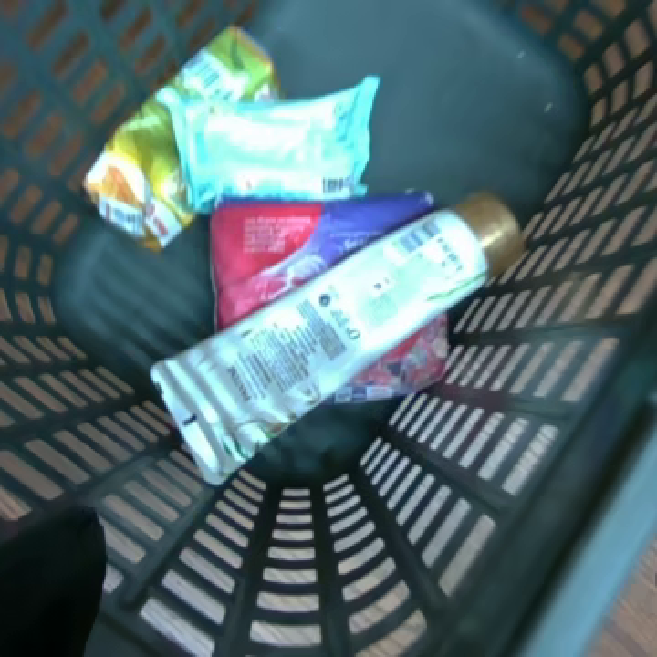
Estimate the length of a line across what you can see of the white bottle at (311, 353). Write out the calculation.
Physical span: about 21.1 cm
Edge pixels: (179, 428), (521, 236)
Span in pixels = sqrt((521 - 179)^2 + (428 - 236)^2) = 392 px
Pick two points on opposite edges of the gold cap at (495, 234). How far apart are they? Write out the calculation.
Physical span: about 4.4 cm
Edge pixels: (473, 194), (512, 264)
Span in pixels = sqrt((512 - 473)^2 + (264 - 194)^2) = 80 px
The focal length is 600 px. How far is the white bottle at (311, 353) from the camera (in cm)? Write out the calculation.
Distance from the camera = focal length * physical span / span in pixels = 600 * 21.1 / 392 = 32.3 cm
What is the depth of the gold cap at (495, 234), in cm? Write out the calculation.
Distance from the camera = focal length * physical span / span in pixels = 600 * 4.4 / 80 = 33.0 cm
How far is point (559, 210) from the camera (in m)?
0.362
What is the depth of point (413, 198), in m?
0.361
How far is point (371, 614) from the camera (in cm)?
21.2
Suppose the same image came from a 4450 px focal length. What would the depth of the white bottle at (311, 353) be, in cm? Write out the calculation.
Distance from the camera = focal length * physical span / span in pixels = 4450 * 21.1 / 392 = 239.5 cm
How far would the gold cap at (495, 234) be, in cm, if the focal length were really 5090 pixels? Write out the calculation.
Distance from the camera = focal length * physical span / span in pixels = 5090 * 4.4 / 80 = 279.9 cm
